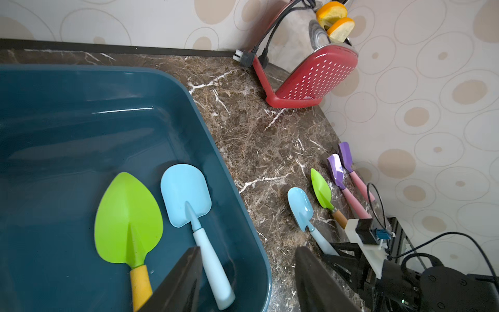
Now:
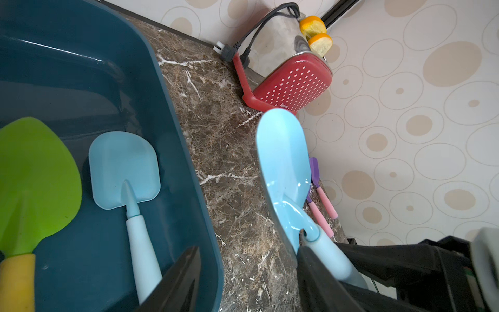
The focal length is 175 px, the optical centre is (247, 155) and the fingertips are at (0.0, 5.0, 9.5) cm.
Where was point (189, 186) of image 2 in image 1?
[232, 198]
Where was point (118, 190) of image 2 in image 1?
[183, 210]
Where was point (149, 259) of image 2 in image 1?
[213, 260]
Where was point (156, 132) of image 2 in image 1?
[201, 159]
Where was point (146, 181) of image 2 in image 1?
[200, 199]
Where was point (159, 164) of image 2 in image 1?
[208, 184]
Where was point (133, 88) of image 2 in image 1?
[178, 123]
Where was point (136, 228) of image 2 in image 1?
[200, 238]
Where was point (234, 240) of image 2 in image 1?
[275, 235]
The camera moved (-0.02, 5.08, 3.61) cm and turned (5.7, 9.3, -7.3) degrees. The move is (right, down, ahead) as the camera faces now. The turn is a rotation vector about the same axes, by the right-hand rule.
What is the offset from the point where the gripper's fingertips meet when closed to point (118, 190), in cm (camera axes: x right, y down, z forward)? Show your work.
Same point in image 1: (183, 210)
Lens distortion: small, but non-square pixels can throw off triangulation
Depth ≈ 20.1 cm
Right of the camera ≈ -14.9 cm
Down from the camera ≈ 3.7 cm
From the fingertips = (right, down, depth) − fingertips = (-14.9, 3.7, 20.1) − (0.0, 5.0, 9.5) = (-14.9, -1.3, 10.6) cm
Between the fingers? no
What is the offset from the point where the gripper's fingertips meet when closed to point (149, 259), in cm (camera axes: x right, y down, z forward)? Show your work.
Same point in image 1: (213, 260)
Lens distortion: small, but non-square pixels can throw off triangulation
Depth ≈ 18.5 cm
Right of the camera ≈ -10.4 cm
Down from the camera ≈ 10.3 cm
From the fingertips = (right, down, depth) − fingertips = (-10.4, 10.3, 18.5) − (0.0, 5.0, 9.5) = (-10.4, 5.3, 9.0) cm
Between the fingers? no
